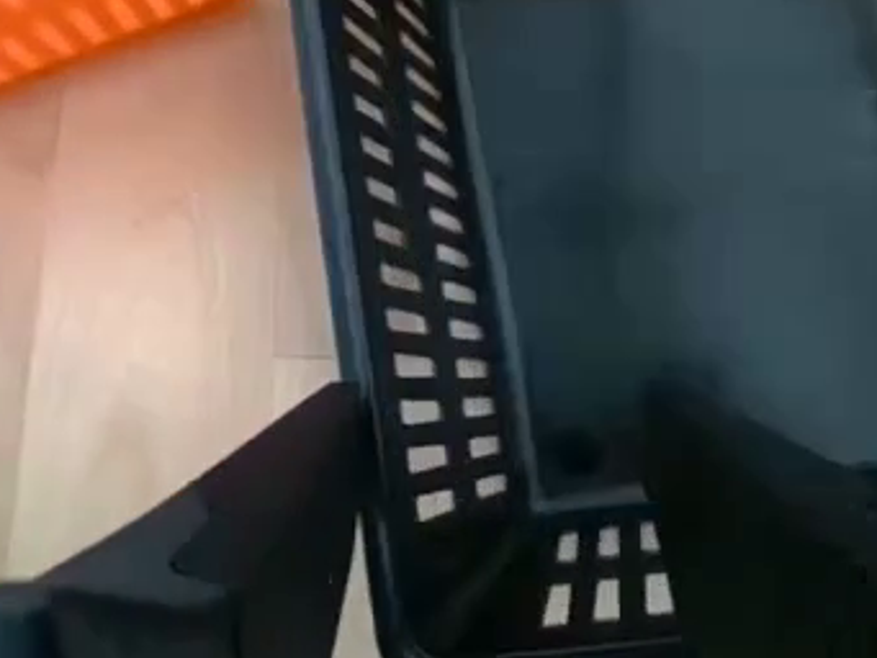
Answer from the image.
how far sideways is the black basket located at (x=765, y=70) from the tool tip Around 5.5 cm to the right.
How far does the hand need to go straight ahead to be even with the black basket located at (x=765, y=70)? 6.5 cm.
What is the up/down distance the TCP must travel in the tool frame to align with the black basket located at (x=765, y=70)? 3.6 cm up in the tool frame.
